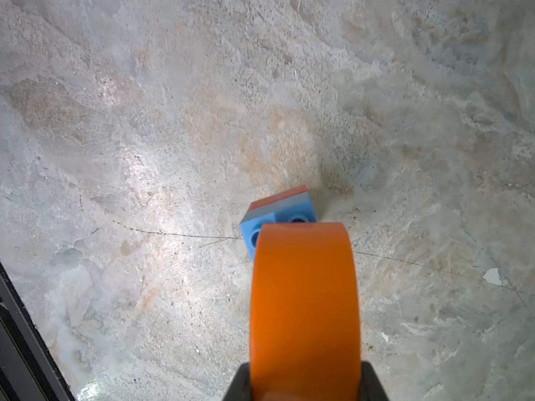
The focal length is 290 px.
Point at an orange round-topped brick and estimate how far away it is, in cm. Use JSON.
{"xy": [306, 338], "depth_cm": 7.9}
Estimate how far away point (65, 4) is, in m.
0.197
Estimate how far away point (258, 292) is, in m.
0.082
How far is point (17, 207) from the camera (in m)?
0.222
